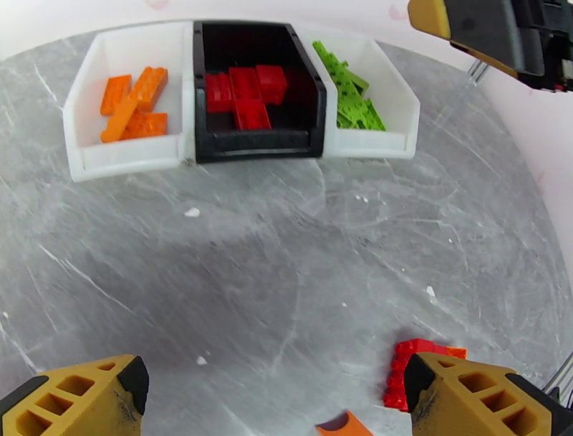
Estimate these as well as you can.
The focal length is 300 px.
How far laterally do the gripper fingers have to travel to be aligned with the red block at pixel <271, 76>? Left 0.8 cm
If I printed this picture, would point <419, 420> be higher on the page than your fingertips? No
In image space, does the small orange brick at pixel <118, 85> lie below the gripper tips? No
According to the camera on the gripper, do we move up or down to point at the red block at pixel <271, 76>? Up
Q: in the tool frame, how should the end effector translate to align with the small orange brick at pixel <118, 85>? Left 19.4 cm, up 10.2 cm
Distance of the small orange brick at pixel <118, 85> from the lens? 29.2 cm
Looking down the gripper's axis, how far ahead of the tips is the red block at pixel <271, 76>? 30.1 cm
